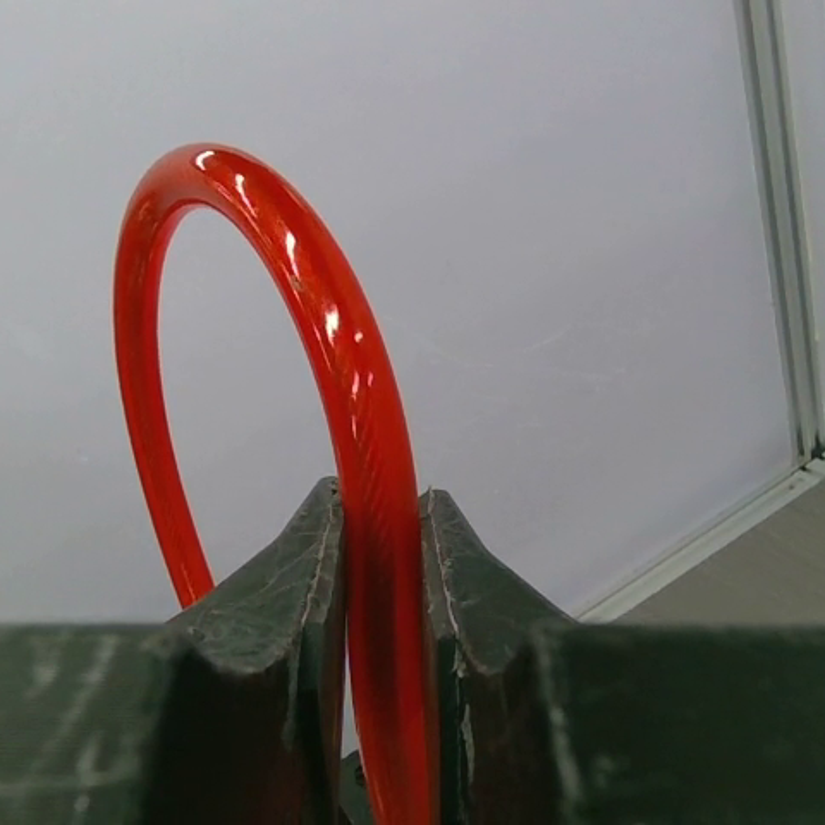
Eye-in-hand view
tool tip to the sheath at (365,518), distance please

That's about 0.030 m.

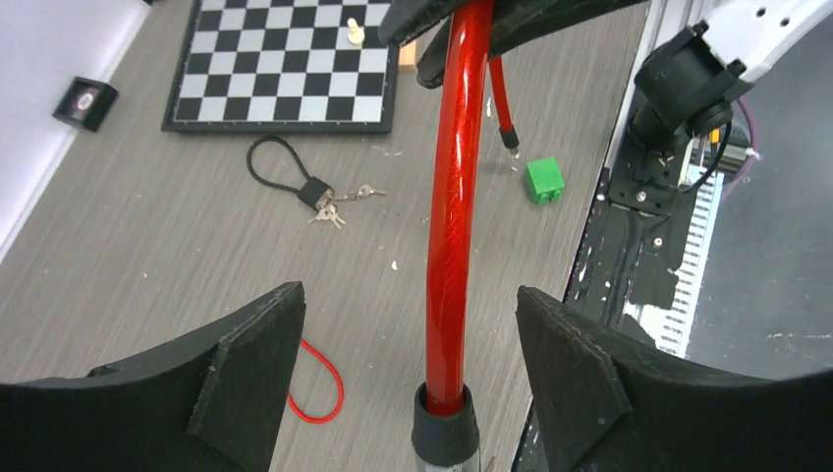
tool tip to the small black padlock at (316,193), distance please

That's about 0.395 m.

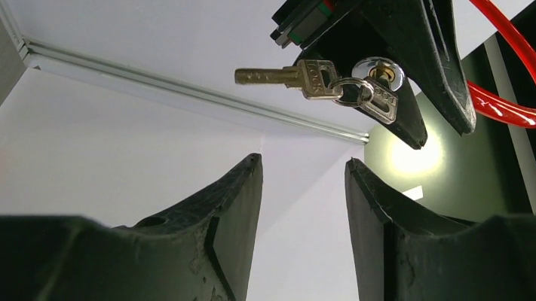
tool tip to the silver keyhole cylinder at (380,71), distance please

That's about 0.053 m.

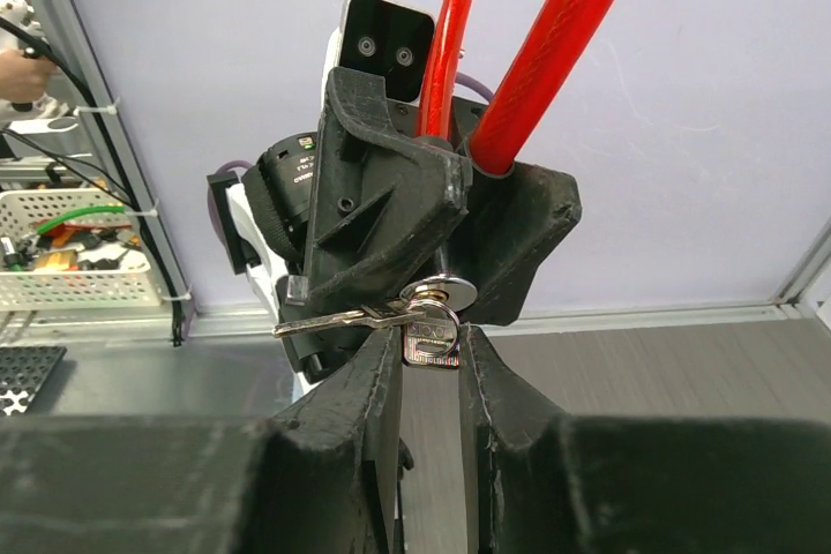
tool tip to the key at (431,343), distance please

That's about 0.004 m.

